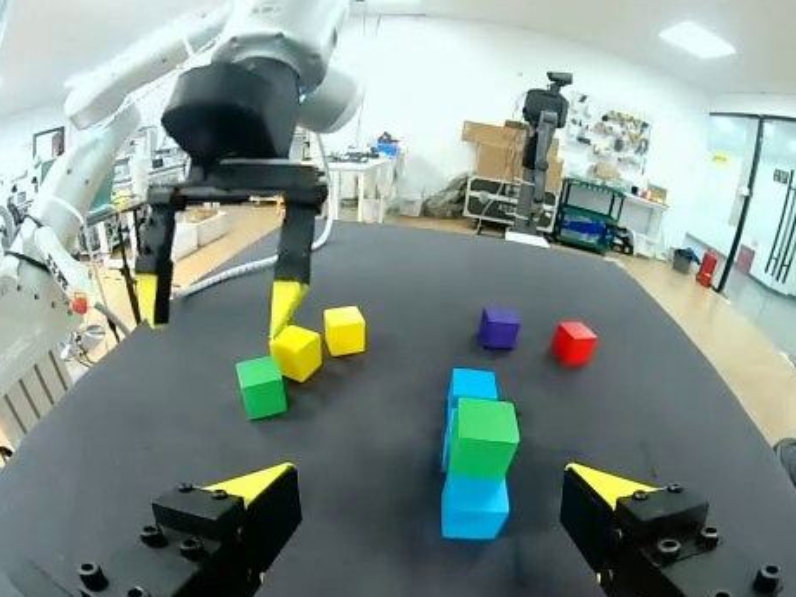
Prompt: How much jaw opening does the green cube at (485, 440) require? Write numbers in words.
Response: Three centimetres

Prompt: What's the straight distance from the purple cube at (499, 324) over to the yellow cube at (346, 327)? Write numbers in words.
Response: Fourteen centimetres

